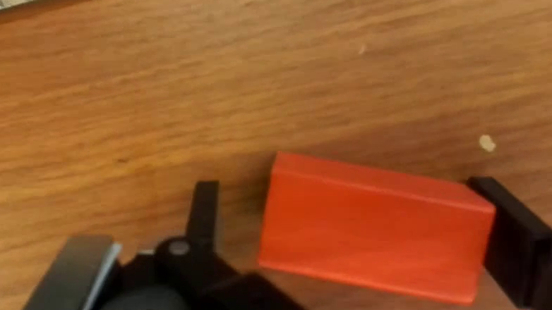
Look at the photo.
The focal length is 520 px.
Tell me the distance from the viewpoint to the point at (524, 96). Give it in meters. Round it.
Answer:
Around 0.17 m.
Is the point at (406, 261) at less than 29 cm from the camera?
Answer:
Yes.
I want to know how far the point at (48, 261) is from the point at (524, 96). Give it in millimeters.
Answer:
Around 178 mm.
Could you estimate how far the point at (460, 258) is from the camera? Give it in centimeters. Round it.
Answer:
Around 15 cm.
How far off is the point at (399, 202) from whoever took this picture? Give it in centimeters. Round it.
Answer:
Around 14 cm.
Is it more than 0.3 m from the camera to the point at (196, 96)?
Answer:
No.
